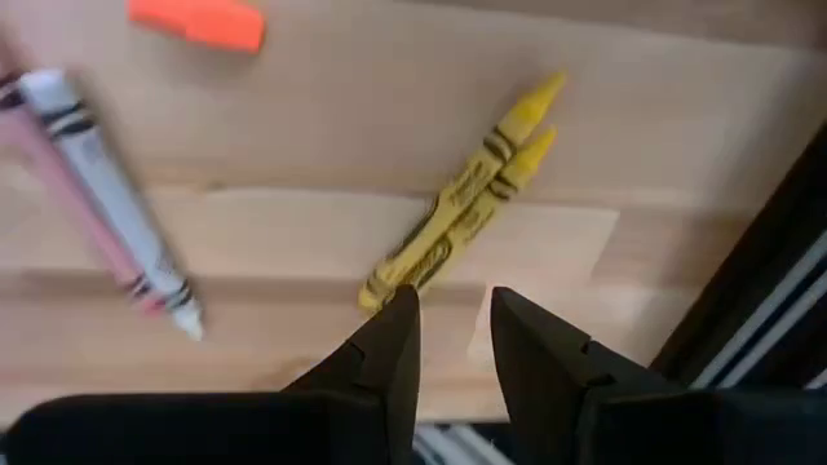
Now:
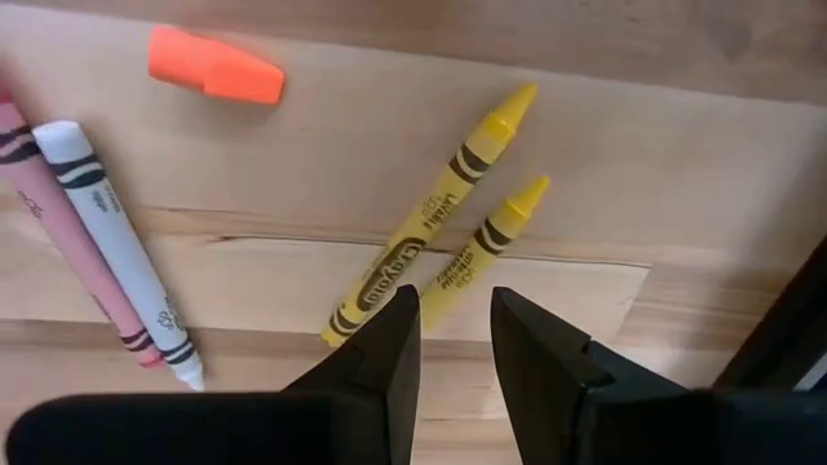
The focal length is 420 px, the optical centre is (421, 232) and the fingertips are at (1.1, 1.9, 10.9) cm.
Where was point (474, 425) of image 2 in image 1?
[461, 363]
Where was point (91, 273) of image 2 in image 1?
[87, 221]
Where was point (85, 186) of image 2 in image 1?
[75, 135]
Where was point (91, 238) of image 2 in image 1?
[84, 187]
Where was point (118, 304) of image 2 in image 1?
[115, 251]
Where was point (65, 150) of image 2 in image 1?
[52, 98]
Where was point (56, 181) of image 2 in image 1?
[45, 130]
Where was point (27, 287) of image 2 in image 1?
[25, 238]
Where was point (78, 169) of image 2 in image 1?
[65, 118]
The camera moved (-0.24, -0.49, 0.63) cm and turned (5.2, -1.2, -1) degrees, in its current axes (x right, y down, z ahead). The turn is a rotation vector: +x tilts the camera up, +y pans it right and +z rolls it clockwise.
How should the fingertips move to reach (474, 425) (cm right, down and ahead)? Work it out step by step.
In image 1: (461, 363)
Lens distortion: small
Without the rotation = (461, 363) rotated by (-5.2, 1.2, 1) degrees = (469, 407)
Disparity in y = 407 - 425 = -18 px
Pixels from centre = 407 - 232 = 175 px
Depth = (focal length * move down - pixels from centre * move ahead) / disparity = (420 * (-0.49) - 175 * 0.63) / (-18) = (-205.8 - 110.25) / (-18) = -316.05 / (-18) = 17.6 cm
Right of the camera = (x - centre x) * depth / focal length = (474 - 421) * 17.6 / 420 = 2.2 cm
Down from the camera = (y - centre y) * depth / focal length = (425 - 232) * 17.6 / 420 = 8.1 cm
From the fingertips = (right, down, depth) - fingertips = (2.2, 8.1, 17.6) - (1.1, 1.9, 10.9) = (1.1, 6.2, 6.7) cm
Between the fingers? no
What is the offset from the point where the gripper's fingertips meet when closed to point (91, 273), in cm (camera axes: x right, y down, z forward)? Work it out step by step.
In image 1: (87, 221)
Lens distortion: small
Without the rotation = (87, 221) rotated by (-5.2, 1.2, 1) degrees = (101, 253)
Disparity in y = 253 - 273 = -20 px
Pixels from centre = 253 - 232 = 21 px
Depth = (focal length * move down - pixels from centre * move ahead) / disparity = (420 * (-0.49) - 21 * 0.63) / (-20) = (-205.8 - 13.23) / (-20) = -219.03 / (-20) = 11.0 cm
Right of the camera = (x - centre x) * depth / focal length = (91 - 421) * 11.0 / 420 = -8.6 cm
Down from the camera = (y - centre y) * depth / focal length = (273 - 232) * 11.0 / 420 = 1.1 cm
From the fingertips = (right, down, depth) - fingertips = (-8.6, 1.1, 11.0) - (1.1, 1.9, 10.9) = (-9.7, -0.8, 0.1) cm
Between the fingers? no
